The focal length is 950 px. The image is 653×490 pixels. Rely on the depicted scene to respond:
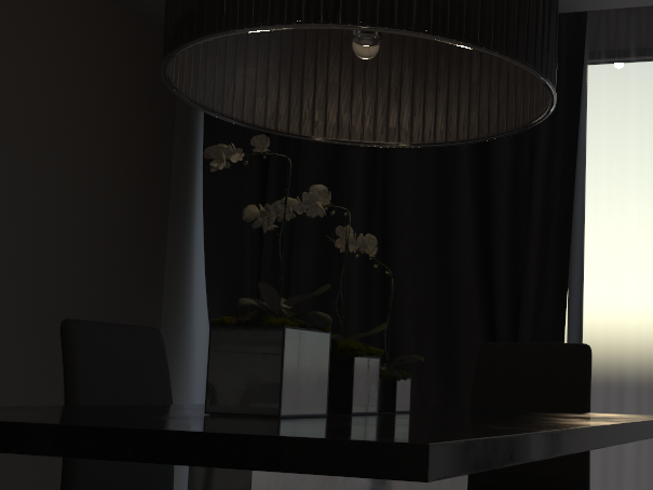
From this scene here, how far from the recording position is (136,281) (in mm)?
4689

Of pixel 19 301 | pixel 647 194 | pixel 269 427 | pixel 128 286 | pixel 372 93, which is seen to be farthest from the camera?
pixel 128 286

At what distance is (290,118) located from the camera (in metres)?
2.24

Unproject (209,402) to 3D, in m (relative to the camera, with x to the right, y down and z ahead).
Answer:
(-0.19, 0.26, 1.65)

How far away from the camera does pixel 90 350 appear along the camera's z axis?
2591 millimetres

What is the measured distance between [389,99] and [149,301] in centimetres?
296

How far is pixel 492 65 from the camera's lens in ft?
5.79

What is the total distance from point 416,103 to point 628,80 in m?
2.74

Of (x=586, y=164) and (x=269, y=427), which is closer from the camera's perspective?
(x=269, y=427)

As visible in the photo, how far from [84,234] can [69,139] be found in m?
0.41

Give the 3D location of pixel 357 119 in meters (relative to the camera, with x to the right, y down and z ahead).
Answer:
(0.07, -0.29, 2.20)

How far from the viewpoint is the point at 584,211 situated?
4481 mm

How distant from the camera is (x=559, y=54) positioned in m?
4.47

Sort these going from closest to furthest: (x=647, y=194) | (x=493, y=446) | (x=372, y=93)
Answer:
(x=493, y=446) < (x=372, y=93) < (x=647, y=194)

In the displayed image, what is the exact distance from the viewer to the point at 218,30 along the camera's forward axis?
171 cm

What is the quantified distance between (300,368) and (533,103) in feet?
2.55

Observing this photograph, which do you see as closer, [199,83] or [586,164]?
[199,83]

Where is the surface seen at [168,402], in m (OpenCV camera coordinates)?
(-0.44, 0.45, 2.80)

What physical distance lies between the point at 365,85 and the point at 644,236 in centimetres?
278

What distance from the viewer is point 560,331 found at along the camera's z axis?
4.28 metres

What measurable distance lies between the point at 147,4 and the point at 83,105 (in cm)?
57

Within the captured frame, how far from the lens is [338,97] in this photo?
2.05 m

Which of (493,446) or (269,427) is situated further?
(269,427)
